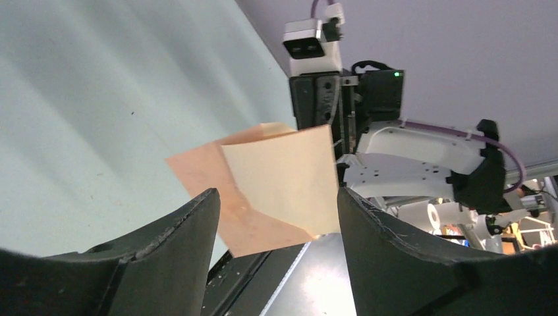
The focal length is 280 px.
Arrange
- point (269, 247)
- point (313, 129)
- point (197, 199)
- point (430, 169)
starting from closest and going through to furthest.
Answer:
point (197, 199) < point (313, 129) < point (269, 247) < point (430, 169)

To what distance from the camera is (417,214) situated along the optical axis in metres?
0.914

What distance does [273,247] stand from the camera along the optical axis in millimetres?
343

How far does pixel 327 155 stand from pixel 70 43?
0.494 m

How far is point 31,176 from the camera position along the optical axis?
396 millimetres

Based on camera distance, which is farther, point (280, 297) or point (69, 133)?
point (280, 297)

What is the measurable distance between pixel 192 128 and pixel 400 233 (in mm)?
546

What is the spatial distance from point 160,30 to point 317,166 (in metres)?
0.519

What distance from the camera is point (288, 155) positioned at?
0.890 ft

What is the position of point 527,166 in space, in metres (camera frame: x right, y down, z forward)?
(0.618, 0.021, 0.692)

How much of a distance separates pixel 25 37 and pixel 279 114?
51.3cm

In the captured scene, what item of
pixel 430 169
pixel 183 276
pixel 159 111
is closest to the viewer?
pixel 183 276

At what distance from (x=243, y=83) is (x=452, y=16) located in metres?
0.496

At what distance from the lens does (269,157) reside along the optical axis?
27.2 cm

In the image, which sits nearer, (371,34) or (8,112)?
(8,112)

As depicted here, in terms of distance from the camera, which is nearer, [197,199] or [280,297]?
[197,199]

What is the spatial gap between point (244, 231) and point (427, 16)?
635 millimetres

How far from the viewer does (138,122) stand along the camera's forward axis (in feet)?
1.688

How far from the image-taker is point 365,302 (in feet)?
0.330

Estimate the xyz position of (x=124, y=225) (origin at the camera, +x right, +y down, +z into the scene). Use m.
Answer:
(-0.245, 0.107, 0.448)

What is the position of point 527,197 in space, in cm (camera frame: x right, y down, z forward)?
(76.5, 12.3, 85.7)

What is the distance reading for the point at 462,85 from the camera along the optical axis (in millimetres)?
671

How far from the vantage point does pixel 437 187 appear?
484 mm
